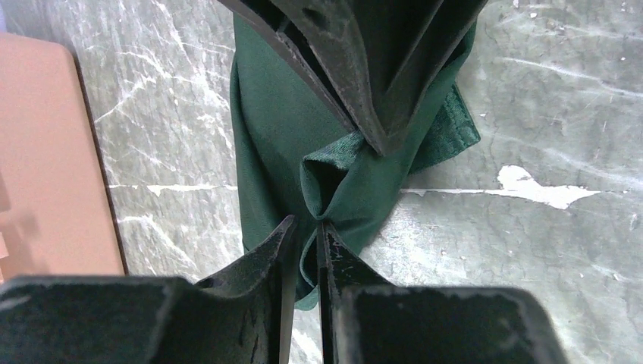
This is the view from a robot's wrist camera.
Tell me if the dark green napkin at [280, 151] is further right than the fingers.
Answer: no
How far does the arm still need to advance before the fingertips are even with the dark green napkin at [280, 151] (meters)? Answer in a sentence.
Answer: Measured along the approach axis, the fingertips are short of the dark green napkin at [280, 151] by 0.06 m.
